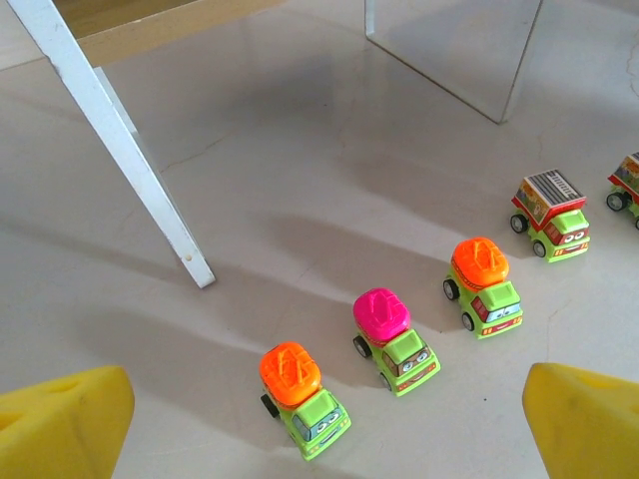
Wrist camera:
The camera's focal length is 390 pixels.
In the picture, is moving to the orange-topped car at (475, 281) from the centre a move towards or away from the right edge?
Towards.
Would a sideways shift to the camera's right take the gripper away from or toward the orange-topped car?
Toward.
